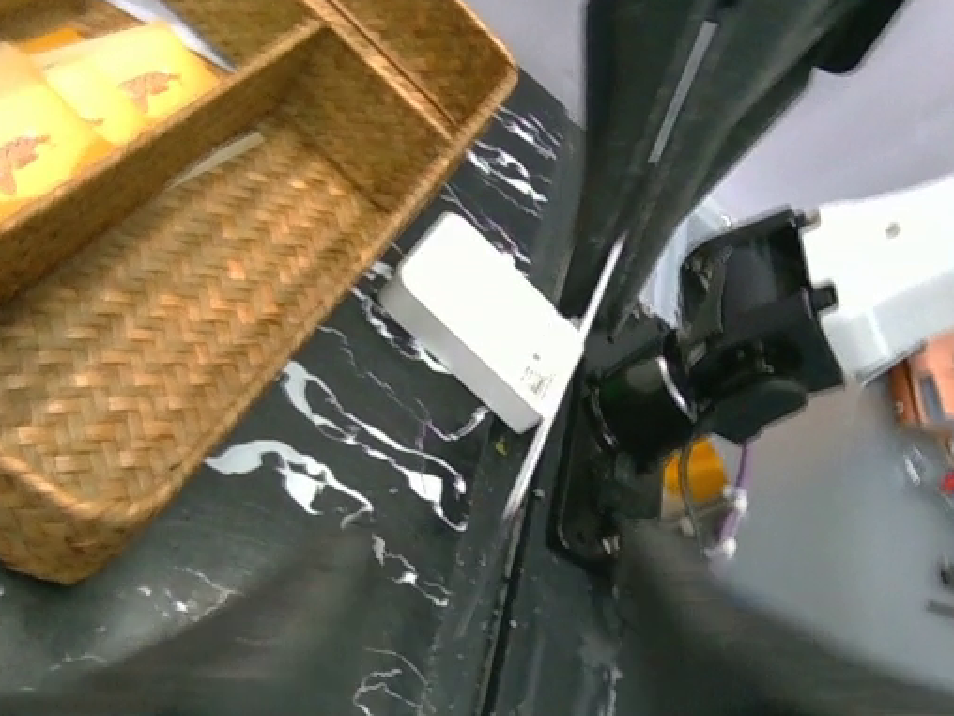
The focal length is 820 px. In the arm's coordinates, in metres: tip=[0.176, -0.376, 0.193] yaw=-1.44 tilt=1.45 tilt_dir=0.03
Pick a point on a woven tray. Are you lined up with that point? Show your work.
Woven tray: pixel (27, 371)
Going straight down, the gripper lands at: (169, 703)
Offset right in the image: about -0.073 m
Offset up in the image: about 0.102 m
Image right, in the arm's axes = (cos(yaw), sin(yaw)) = (cos(-1.44), sin(-1.44)) = (0.130, -0.991)
Image up, in the arm's axes = (-sin(yaw), cos(yaw)) = (0.991, 0.130)
Move = offset right * image right + offset up * image up = -0.073 * (0.130, -0.991) + 0.102 * (0.991, 0.130) = (0.092, 0.086) m
Target = tip + move = (0.176, -0.376) + (0.092, 0.086) = (0.268, -0.290) m
Length of the move = sqrt(0.092^2 + 0.086^2) = 0.126 m
Lined up (within 0.02 m)? 0.126 >= 0.02, so no
